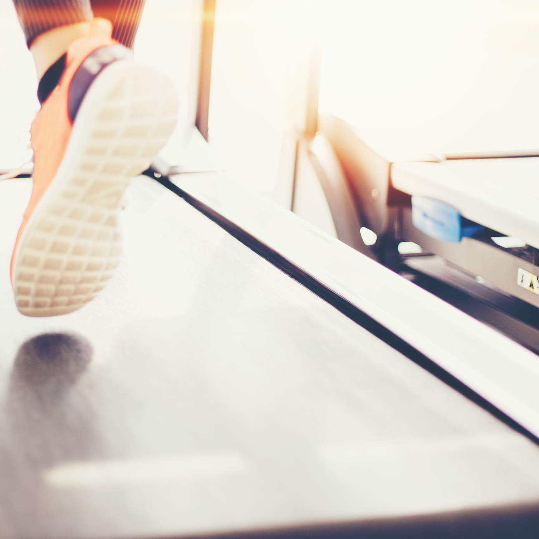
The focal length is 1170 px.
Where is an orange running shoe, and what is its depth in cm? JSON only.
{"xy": [87, 172], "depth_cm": 96.1}
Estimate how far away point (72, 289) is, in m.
1.00
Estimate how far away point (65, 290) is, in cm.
99.5
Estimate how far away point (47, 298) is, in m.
1.00
